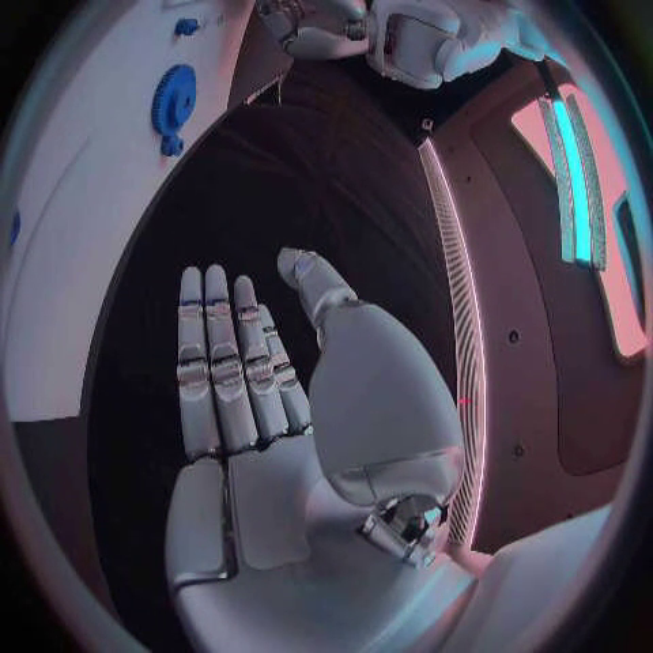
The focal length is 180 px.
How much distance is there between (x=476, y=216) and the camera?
1.437 metres

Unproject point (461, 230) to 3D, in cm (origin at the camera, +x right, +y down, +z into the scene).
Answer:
(155.6, -85.4, 162.1)

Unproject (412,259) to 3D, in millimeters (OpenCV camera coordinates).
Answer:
(636, -377, 1185)

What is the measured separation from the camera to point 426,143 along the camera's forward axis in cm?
206.0

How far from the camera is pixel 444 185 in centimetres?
182.7

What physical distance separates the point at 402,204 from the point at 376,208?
0.429 metres

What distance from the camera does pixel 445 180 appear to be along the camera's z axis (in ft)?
5.974

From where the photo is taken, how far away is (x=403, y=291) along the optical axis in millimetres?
1035

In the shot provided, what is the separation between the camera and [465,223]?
1.566 m

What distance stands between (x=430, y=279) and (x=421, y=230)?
1.233ft

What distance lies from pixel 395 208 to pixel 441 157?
179.3cm

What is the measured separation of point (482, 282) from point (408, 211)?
0.937 metres

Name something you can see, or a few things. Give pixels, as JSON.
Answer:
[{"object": "gear", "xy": [173, 102]}]

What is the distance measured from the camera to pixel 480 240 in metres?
1.401

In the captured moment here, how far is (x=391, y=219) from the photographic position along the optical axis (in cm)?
111.5
